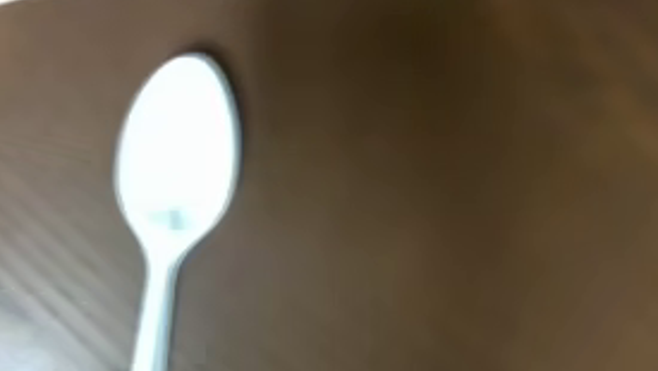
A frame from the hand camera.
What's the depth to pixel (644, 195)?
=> Around 29.0 cm.
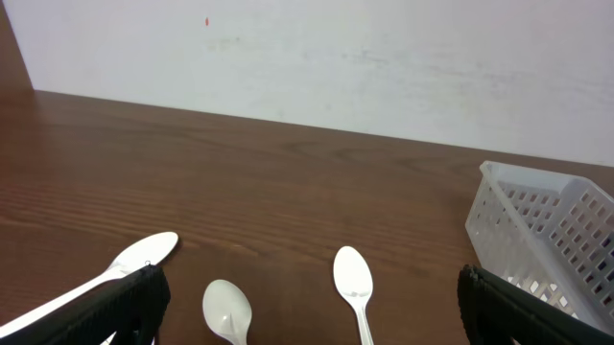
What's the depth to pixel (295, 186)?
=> Around 43.4 cm.
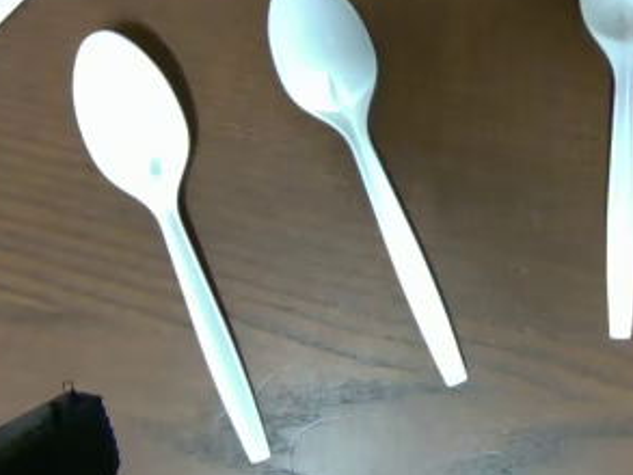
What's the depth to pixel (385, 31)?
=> Around 26.5 cm.
